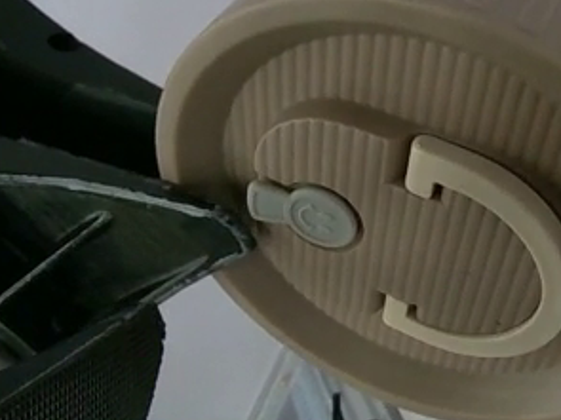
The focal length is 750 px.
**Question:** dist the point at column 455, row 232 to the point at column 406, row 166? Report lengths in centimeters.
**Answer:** I get 1.7 cm.

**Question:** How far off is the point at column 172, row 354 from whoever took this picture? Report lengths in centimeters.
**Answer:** Approximately 86.1 cm.

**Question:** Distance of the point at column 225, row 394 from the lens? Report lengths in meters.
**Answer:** Depth: 0.915 m.

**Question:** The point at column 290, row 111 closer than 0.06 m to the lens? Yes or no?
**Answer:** No.

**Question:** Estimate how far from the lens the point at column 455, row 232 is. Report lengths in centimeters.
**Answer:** It's roughly 14.2 cm from the lens.

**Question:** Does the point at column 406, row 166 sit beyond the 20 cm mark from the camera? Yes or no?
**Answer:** No.

